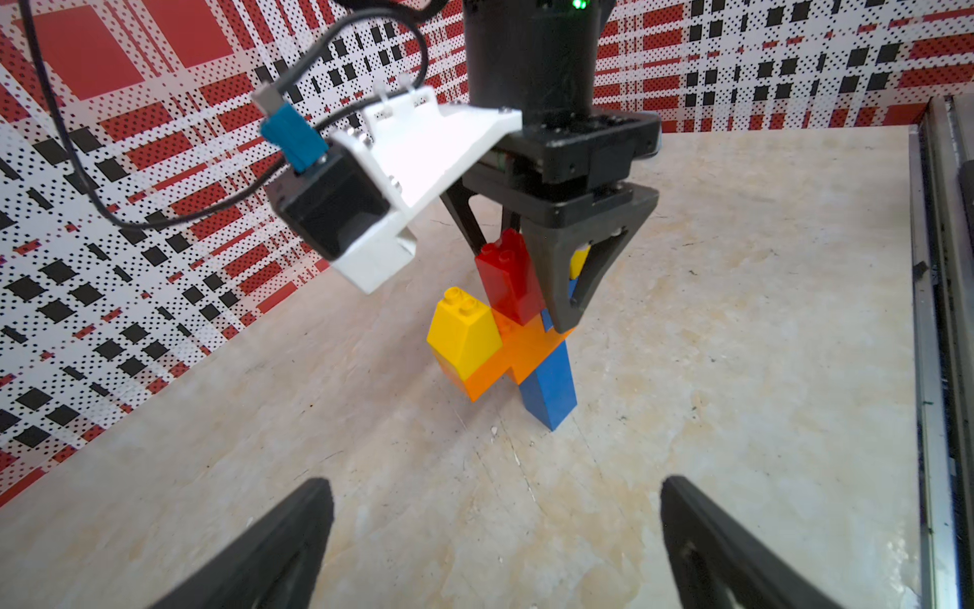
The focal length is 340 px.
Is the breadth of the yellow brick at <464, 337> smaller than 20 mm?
no
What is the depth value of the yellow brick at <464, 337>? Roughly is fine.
178 mm
